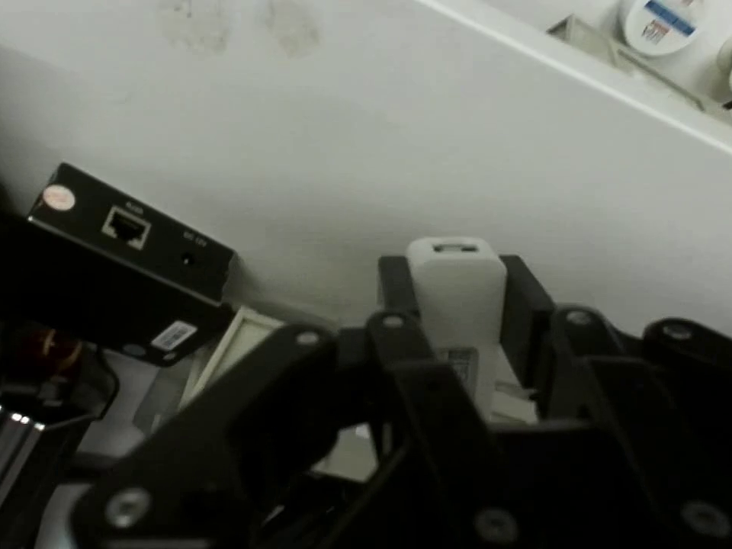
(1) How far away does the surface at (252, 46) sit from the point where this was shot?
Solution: 177 mm
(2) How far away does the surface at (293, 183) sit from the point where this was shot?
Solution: 225 mm
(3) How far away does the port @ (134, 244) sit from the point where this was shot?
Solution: 247 mm
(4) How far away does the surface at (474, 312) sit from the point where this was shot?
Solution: 161 mm
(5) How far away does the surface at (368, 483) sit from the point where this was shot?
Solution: 84 mm
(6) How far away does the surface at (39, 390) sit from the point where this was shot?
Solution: 310 mm
